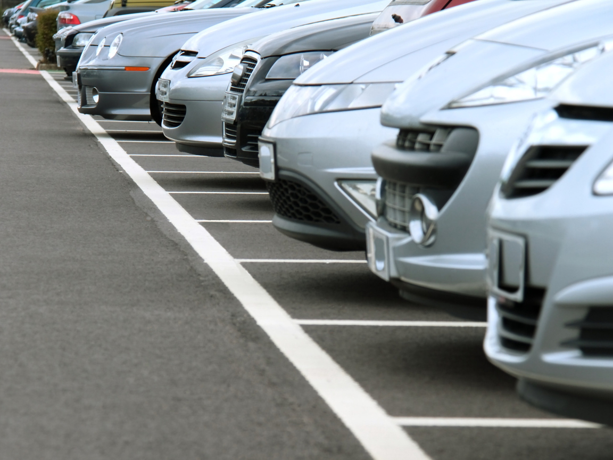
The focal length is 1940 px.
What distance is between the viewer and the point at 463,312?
21.4 ft

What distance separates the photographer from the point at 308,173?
8.35m

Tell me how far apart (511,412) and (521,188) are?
1514 mm

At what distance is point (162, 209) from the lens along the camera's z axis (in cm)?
1354

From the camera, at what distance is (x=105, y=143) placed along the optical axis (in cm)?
2138

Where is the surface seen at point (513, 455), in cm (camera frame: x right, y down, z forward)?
(58, 63, 544)

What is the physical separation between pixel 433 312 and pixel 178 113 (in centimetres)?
758

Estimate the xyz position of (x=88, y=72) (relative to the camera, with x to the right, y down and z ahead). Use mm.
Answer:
(-2383, -1720, 21235)

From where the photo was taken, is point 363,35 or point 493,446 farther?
point 363,35

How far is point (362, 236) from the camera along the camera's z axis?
324 inches

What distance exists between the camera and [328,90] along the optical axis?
855 centimetres

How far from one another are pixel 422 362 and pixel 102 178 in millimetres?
9496

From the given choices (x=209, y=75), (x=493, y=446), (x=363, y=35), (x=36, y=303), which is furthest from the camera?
(x=209, y=75)

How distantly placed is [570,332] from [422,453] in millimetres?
1049

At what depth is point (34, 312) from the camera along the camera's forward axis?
8.14 meters

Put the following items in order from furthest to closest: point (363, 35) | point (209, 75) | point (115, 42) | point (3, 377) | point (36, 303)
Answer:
point (115, 42)
point (209, 75)
point (363, 35)
point (36, 303)
point (3, 377)

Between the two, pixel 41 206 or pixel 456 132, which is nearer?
pixel 456 132

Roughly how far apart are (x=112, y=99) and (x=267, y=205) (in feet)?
23.3

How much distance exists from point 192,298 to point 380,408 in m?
2.75

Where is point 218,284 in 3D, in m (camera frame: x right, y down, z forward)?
(-0.42, 0.26, 9.35)

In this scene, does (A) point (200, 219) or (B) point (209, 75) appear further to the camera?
(B) point (209, 75)

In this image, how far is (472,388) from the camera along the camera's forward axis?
6.61m

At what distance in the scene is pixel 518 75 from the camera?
638 centimetres
